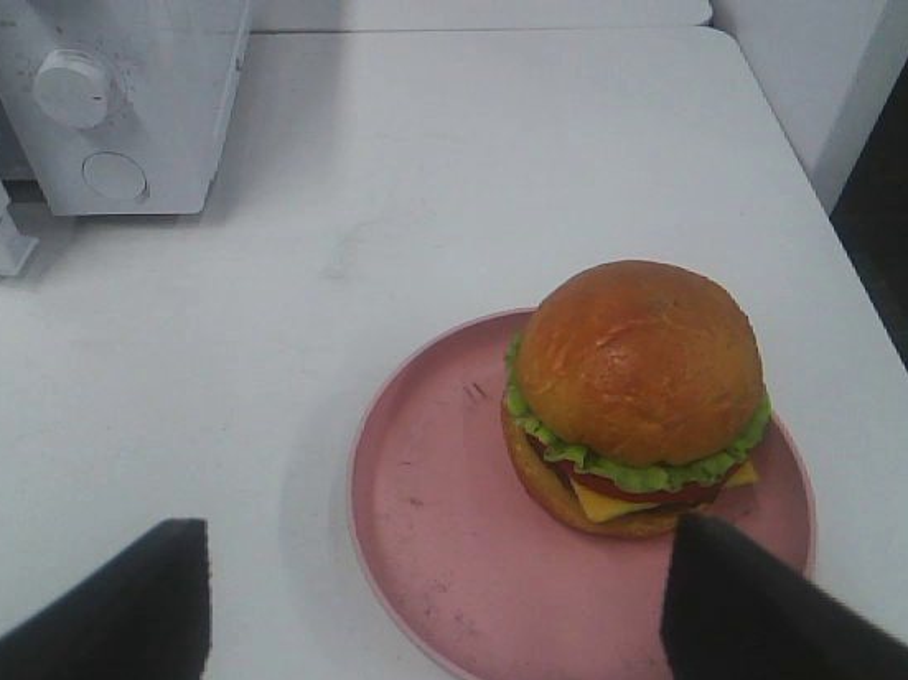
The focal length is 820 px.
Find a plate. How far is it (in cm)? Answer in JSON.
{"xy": [437, 544], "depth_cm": 38.1}
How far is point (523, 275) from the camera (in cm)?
50.4
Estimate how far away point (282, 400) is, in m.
0.44
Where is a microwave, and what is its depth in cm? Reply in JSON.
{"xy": [93, 97], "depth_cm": 43.2}
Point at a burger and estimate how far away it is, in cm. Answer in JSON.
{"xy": [638, 395], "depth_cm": 32.6}
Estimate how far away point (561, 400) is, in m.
0.34
